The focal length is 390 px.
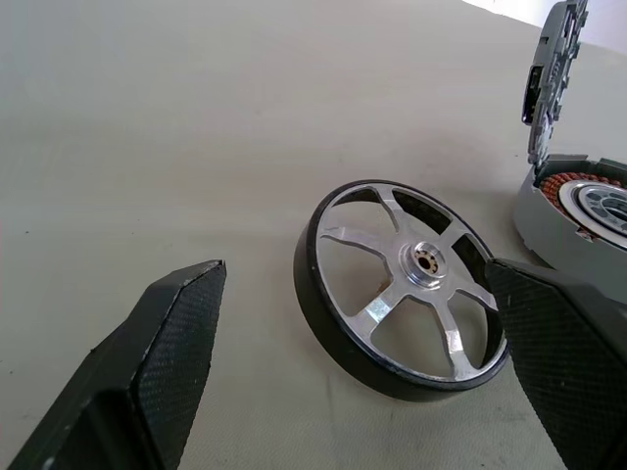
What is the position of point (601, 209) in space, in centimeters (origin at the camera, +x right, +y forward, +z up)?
(14.8, 19.7, 1.5)

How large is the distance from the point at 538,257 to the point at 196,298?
191 mm

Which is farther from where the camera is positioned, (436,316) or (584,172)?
(584,172)

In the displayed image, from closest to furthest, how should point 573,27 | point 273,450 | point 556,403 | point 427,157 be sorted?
point 556,403, point 273,450, point 573,27, point 427,157

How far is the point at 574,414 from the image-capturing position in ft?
0.221

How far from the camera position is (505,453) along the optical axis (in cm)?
12.7

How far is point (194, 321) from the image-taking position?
3.12 inches

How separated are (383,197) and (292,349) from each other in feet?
0.234

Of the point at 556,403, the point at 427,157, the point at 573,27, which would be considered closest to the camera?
the point at 556,403

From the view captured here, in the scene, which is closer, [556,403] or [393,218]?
[556,403]

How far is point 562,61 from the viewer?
0.588 ft

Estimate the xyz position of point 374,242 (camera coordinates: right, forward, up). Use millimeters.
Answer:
(22, 143, -2)

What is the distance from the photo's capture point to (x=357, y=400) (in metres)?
0.133

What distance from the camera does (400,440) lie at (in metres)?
0.126

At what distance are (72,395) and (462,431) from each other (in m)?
0.122

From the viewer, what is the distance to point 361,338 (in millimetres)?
118

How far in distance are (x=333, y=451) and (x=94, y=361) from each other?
87mm

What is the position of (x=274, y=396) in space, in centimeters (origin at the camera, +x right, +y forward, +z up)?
(-1.3, 12.8, -5.3)

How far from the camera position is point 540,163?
0.209 meters

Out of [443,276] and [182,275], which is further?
[443,276]

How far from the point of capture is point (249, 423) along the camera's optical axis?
4.73 inches

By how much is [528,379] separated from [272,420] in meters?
0.077
